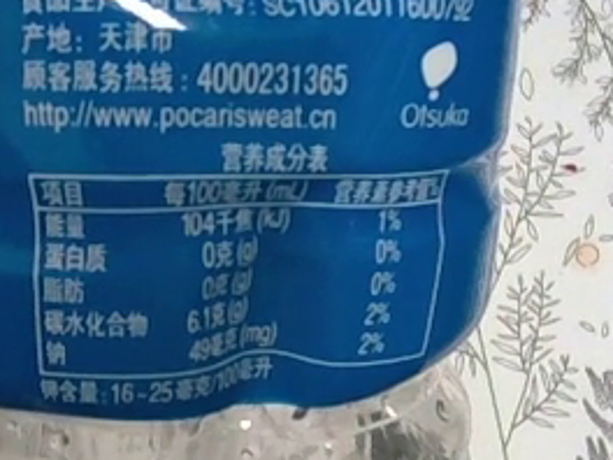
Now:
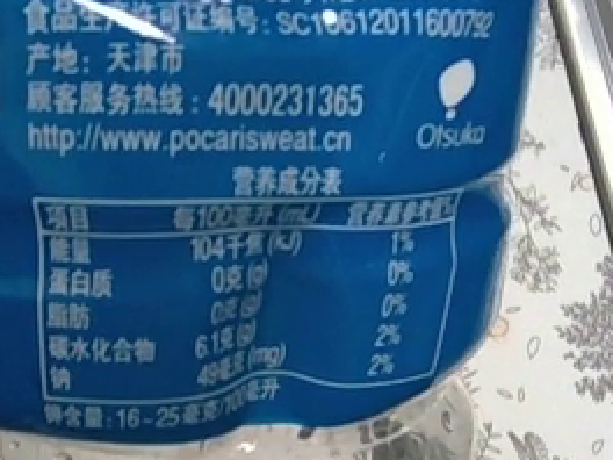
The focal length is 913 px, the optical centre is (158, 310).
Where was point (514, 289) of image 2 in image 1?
[610, 217]
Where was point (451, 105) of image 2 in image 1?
moved
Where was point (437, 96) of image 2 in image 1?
moved
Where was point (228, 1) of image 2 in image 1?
moved
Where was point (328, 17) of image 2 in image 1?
moved
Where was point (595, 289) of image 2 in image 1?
out of view
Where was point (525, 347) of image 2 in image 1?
out of view
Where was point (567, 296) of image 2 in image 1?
out of view
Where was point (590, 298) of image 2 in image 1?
out of view
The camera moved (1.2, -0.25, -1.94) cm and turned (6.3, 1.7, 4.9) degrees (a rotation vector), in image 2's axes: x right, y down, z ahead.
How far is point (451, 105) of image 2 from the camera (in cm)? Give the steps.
Same point in image 1: it moved, so can't triangulate
Depth by eye ≈ 6.2 cm
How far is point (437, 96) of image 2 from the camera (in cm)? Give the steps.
Same point in image 1: it moved, so can't triangulate
Depth by eye ≈ 6.1 cm
